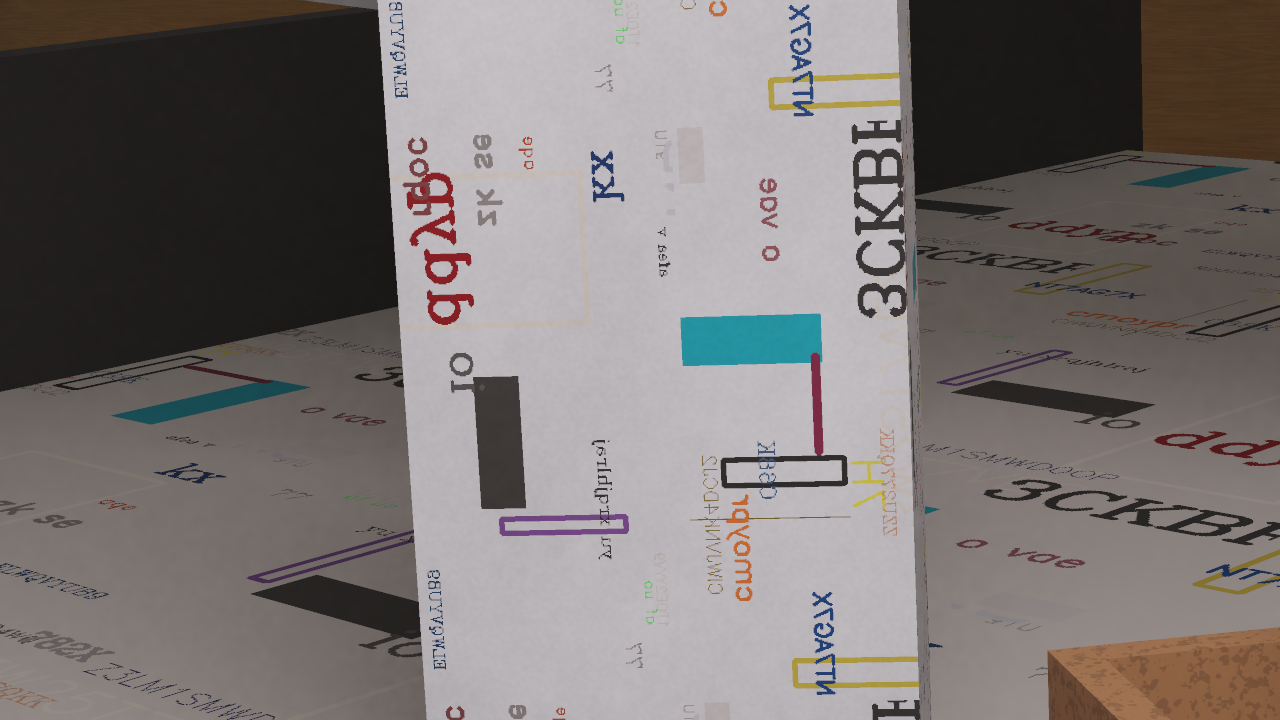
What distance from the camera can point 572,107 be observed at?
41.1 centimetres

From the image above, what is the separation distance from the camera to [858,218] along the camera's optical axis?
1.345 feet

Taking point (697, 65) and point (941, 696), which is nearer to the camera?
point (697, 65)

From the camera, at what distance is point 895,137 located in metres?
0.41

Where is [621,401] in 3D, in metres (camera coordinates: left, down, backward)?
(0.003, 0.006, -0.419)

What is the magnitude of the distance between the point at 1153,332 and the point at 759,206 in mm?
550

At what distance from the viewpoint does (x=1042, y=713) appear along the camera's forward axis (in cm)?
58.2

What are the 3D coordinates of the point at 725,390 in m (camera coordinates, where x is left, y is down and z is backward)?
(-0.012, 0.004, -0.417)

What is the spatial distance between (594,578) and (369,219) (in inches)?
24.63

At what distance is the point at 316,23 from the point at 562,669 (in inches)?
24.19

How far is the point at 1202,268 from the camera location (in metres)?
1.05

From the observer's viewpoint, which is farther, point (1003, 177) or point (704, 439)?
point (1003, 177)

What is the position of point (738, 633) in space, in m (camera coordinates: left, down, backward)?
(-0.014, 0.040, -0.425)

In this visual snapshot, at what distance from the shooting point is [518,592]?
16.82 inches

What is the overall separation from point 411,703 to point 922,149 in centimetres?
67.8

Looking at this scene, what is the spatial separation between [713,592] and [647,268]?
0.05m

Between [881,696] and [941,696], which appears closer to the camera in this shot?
[881,696]

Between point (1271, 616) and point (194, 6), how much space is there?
13.048 feet

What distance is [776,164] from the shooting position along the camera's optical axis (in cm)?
41.0

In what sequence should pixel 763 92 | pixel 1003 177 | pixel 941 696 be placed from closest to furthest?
pixel 763 92
pixel 941 696
pixel 1003 177

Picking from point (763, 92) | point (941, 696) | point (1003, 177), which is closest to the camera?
point (763, 92)

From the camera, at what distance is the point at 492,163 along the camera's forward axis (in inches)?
16.31

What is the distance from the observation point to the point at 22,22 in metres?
4.61
